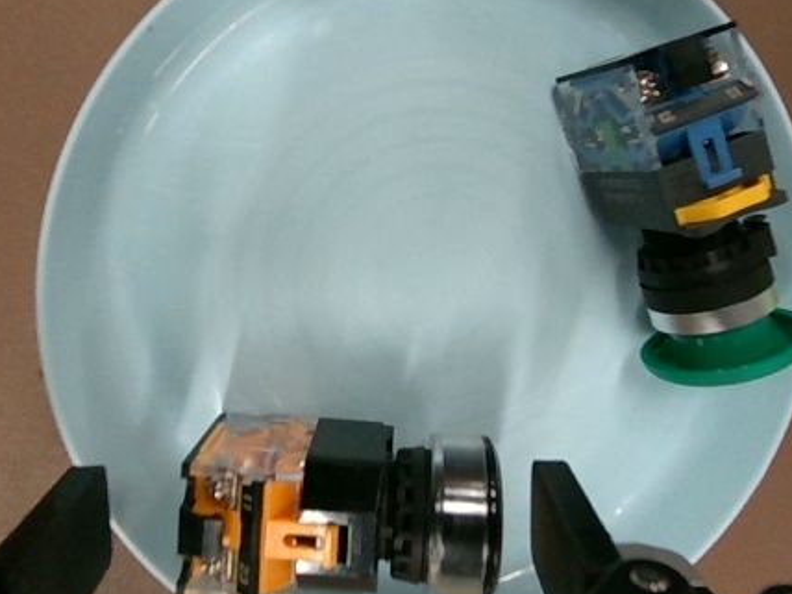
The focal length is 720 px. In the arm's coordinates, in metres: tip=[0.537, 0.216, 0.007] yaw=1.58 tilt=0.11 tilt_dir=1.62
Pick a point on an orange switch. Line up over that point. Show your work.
Orange switch: pixel (326, 511)
Where the gripper would land: (323, 478)
Offset right in the image ≈ 0.000 m
Offset up in the image ≈ 0.003 m
Image right, in the arm's axes = (cos(yaw), sin(yaw)) = (cos(1.58), sin(1.58)) = (-0.009, 1.000)
Image up, in the arm's axes = (-sin(yaw), cos(yaw)) = (-1.000, -0.009)
Move = offset right × image right + offset up × image up = 0.000 × (-0.009, 1.000) + 0.003 × (-1.000, -0.009) = (-0.003, 0.000) m
Goal = tip + move = (0.537, 0.216) + (-0.003, 0.000) = (0.534, 0.216) m
Length of the move = √((-0.003)² + 0.000²) = 0.003 m
Already lined up (within 0.02 m)? 0.003 < 0.02, so yes
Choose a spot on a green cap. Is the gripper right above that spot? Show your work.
Green cap: pixel (730, 352)
Where the gripper would land: (323, 478)
Offset right in the image ≈ 0.093 m
Offset up in the image ≈ 0.027 m
Image right, in the arm's axes = (cos(yaw), sin(yaw)) = (cos(1.58), sin(1.58)) = (-0.009, 1.000)
Image up, in the arm's axes = (-sin(yaw), cos(yaw)) = (-1.000, -0.009)
Move = offset right × image right + offset up × image up = 0.093 × (-0.009, 1.000) + 0.027 × (-1.000, -0.009) = (-0.028, 0.093) m
Goal = tip + move = (0.537, 0.216) + (-0.028, 0.093) = (0.509, 0.309) m
Length of the move = √((-0.028)² + 0.093²) = 0.097 m
Lined up (within 0.02 m)? 0.097 ≥ 0.02, so no
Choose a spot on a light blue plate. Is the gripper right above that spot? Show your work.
Light blue plate: pixel (326, 126)
Where the gripper would land: (323, 478)
Offset right in the image ≈ 0.004 m
Offset up in the image ≈ 0.081 m
Image right, in the arm's axes = (cos(yaw), sin(yaw)) = (cos(1.58), sin(1.58)) = (-0.009, 1.000)
Image up, in the arm's axes = (-sin(yaw), cos(yaw)) = (-1.000, -0.009)
Move = offset right × image right + offset up × image up = 0.004 × (-0.009, 1.000) + 0.081 × (-1.000, -0.009) = (-0.081, 0.003) m
Goal = tip + move = (0.537, 0.216) + (-0.081, 0.003) = (0.456, 0.219) m
Length of the move = √((-0.081)² + 0.003²) = 0.081 m
Lined up (within 0.02 m)? 0.081 ≥ 0.02, so no
